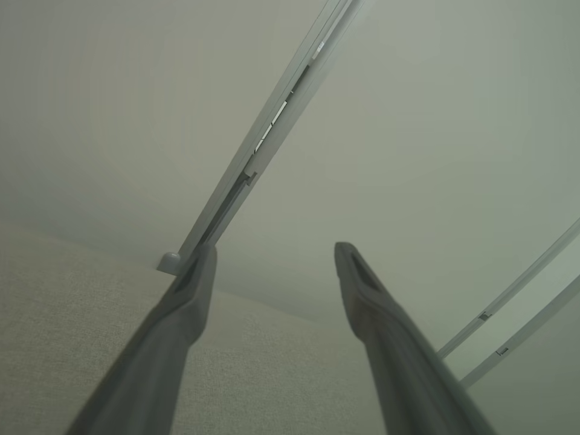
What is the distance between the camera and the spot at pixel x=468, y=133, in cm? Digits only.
73.3

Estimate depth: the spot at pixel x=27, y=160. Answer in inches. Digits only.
20.5

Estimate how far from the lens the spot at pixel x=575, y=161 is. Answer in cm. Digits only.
85.1

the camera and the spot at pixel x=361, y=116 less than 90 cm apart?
yes

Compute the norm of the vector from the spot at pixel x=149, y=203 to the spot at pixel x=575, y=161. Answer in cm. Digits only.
114.3

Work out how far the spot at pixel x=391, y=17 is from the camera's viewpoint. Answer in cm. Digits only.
58.1

